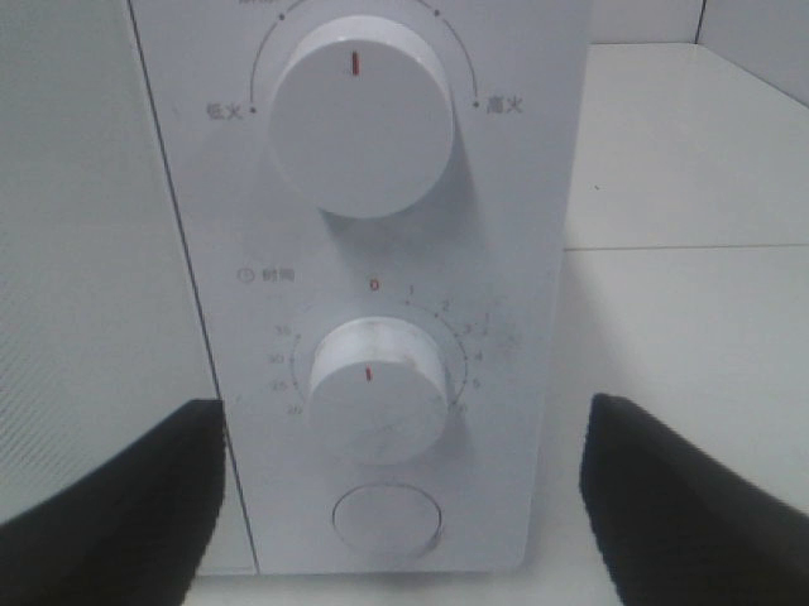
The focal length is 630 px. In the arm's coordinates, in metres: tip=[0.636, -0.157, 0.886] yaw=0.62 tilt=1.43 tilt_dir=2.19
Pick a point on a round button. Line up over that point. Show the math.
Round button: pixel (386, 519)
Going straight down, the gripper lands: below the picture
Error right in the picture ≈ -0.004 m
Error up in the picture ≈ 0.051 m
Picture right, in the arm's axes = (cos(yaw), sin(yaw)) = (cos(0.62), sin(0.62)) = (0.814, 0.581)
Picture up, in the arm's axes = (-sin(yaw), cos(yaw)) = (-0.581, 0.814)
Move = error right × picture right + error up × picture up = -0.004 × (0.814, 0.581) + 0.051 × (-0.581, 0.814) = (-0.033, 0.039) m
Target = tip + move = (0.636, -0.157) + (-0.033, 0.039) = (0.603, -0.118) m
Length of the move = √((-0.033)² + 0.039²) = 0.051 m
Lined up to begin with (within 0.02 m)? 0.051 ≥ 0.02, so no
